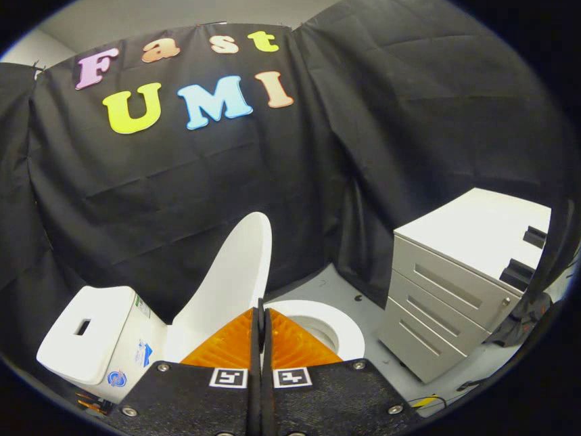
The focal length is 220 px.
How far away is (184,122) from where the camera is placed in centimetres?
92.2

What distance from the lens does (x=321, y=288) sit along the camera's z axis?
111.0cm

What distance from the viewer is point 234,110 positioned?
102.1 centimetres

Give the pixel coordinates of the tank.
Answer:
(86, 334)

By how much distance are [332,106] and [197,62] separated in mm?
838

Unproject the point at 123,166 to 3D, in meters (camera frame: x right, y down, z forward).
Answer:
(-0.776, -0.280, 0.800)

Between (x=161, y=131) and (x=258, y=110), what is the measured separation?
53.5cm

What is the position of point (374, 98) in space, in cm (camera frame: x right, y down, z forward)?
(45.6, -70.4, 93.8)

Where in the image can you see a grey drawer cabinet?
[452, 296]

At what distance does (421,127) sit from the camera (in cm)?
81.7

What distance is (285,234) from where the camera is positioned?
3.995ft

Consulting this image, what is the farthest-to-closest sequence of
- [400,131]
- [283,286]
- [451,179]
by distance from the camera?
[283,286]
[400,131]
[451,179]

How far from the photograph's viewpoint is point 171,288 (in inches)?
38.03

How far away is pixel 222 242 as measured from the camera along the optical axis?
107.5 cm

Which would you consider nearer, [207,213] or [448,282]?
[448,282]

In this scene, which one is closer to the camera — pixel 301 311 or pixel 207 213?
pixel 301 311

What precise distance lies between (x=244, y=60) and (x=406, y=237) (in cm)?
135.6

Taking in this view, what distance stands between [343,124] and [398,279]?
94.9 centimetres

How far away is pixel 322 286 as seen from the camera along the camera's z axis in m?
1.13
